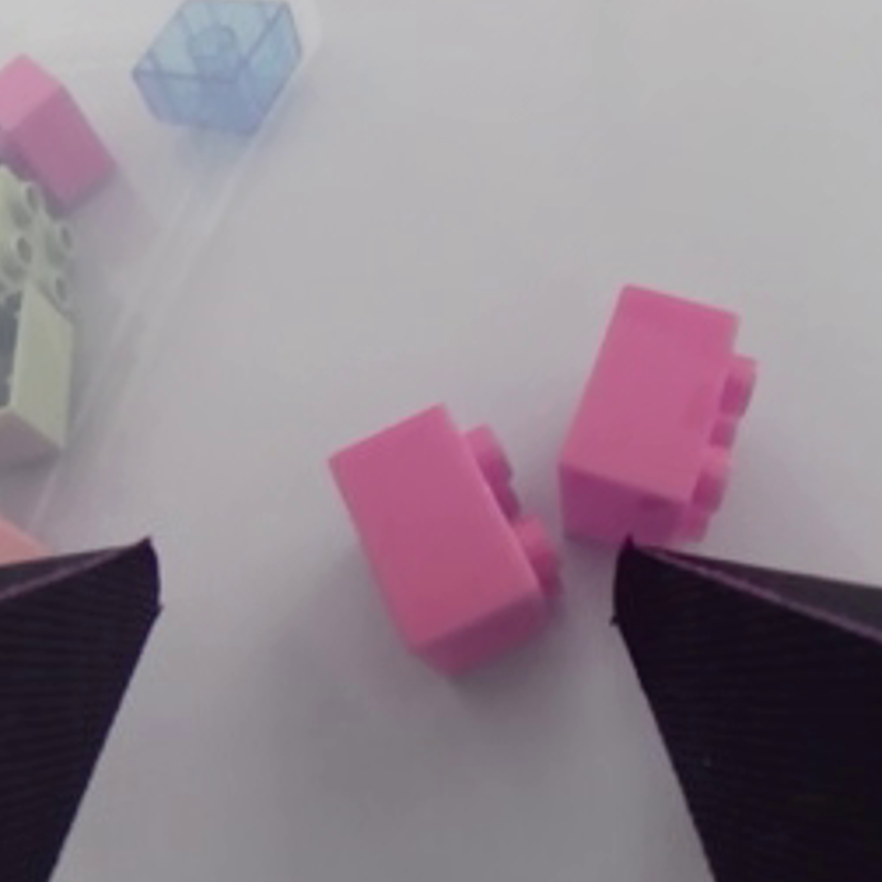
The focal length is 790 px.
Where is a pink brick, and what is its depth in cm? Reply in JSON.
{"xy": [670, 379], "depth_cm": 10.8}
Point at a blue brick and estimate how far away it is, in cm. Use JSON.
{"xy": [218, 64], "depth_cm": 18.8}
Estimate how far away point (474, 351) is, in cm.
15.3
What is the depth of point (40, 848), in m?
0.068
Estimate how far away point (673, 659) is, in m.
0.087
